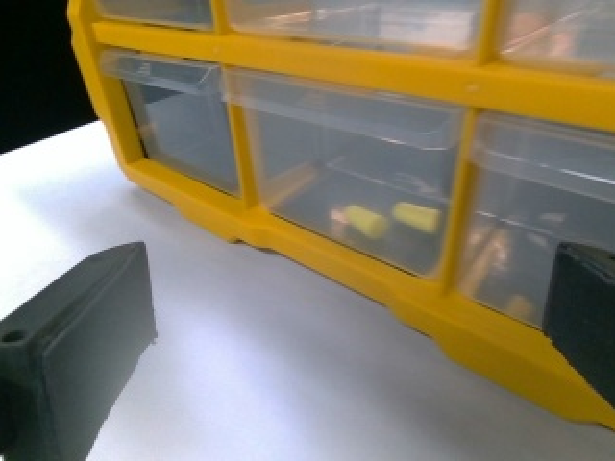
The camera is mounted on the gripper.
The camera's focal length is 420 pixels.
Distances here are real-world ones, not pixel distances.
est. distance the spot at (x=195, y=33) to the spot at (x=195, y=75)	0.019 metres
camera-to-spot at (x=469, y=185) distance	0.147 metres
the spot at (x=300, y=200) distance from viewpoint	0.215 metres
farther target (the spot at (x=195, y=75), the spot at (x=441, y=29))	The spot at (x=195, y=75)
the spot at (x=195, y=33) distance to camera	0.201 metres
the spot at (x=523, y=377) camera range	0.156 metres
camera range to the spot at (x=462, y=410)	0.160 metres
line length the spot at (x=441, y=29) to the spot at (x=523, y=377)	0.128 metres
